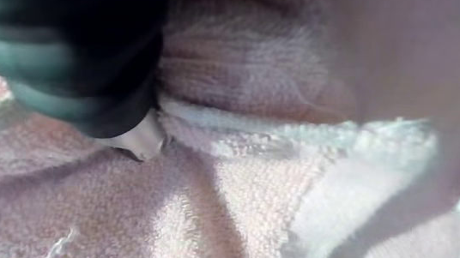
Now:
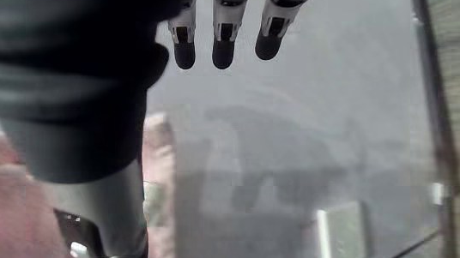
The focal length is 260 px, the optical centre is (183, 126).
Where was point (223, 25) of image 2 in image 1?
moved
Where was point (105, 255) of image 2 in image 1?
on the gripper
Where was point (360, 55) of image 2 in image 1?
out of view
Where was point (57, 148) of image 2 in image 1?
on the gripper
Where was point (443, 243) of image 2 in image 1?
out of view
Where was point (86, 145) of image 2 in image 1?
on the gripper
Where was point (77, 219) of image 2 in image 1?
on the gripper
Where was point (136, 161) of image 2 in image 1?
on the gripper
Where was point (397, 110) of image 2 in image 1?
out of view
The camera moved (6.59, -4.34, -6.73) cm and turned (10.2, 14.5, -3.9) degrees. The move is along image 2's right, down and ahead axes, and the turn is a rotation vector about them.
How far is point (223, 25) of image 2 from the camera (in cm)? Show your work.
Match in image 1: it moved, so can't triangulate
Estimated depth: about 14.5 cm
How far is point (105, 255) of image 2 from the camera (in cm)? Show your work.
Match in image 1: it moves with the camera, so can't triangulate
Estimated depth: about 7.7 cm
